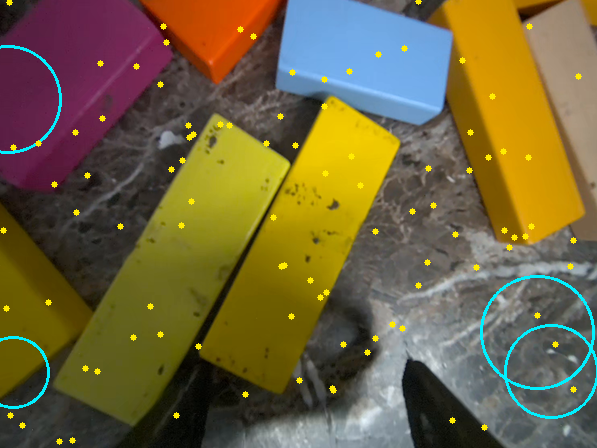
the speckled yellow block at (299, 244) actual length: 0.090 m.
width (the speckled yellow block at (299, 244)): 0.030 m.
